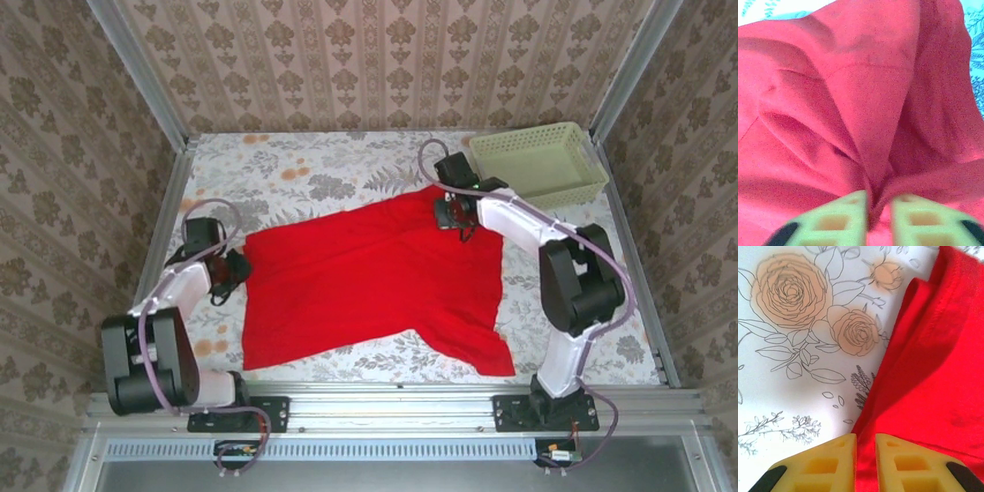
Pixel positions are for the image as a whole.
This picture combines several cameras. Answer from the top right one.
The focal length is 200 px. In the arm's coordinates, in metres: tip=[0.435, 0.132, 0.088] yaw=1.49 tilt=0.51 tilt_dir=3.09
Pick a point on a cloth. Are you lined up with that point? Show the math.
Cloth: pixel (880, 128)
Going straight down, the gripper lands at: (879, 185)
Offset right in the picture ≈ 0.001 m
Offset up in the picture ≈ 0.034 m
Picture right, in the arm's axes = (cos(yaw), sin(yaw)) = (cos(1.49), sin(1.49)) = (0.081, 0.997)
Picture up, in the arm's axes = (-sin(yaw), cos(yaw)) = (-0.997, 0.081)
Move = offset right · picture right + offset up · picture up = 0.001 · (0.081, 0.997) + 0.034 · (-0.997, 0.081) = (-0.034, 0.004) m
New position = tip + move = (0.435, 0.132) + (-0.034, 0.004) = (0.401, 0.136) m
Distance to move = √((-0.034)² + 0.004²) = 0.034 m
Lined up (within 0.02 m)? 0.034 ≥ 0.02, so no
